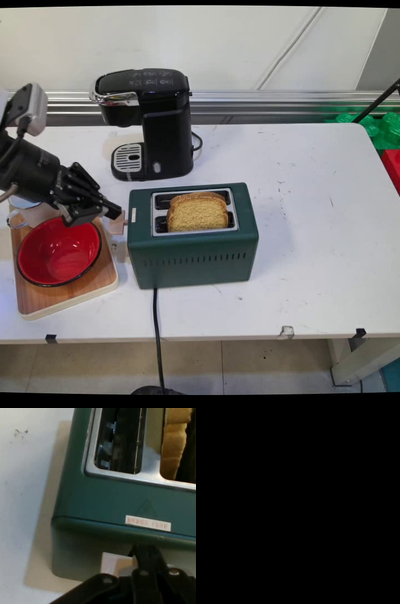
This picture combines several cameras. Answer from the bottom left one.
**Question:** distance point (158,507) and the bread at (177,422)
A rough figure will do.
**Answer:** 6 centimeters

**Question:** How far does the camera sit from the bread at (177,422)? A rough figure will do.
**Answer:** 23 centimeters

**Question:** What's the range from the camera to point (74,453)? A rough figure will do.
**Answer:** 24 centimeters

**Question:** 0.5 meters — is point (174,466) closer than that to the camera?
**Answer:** yes

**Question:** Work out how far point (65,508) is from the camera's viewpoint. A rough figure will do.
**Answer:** 22 centimeters

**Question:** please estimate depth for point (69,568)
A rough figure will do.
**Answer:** 31 centimeters

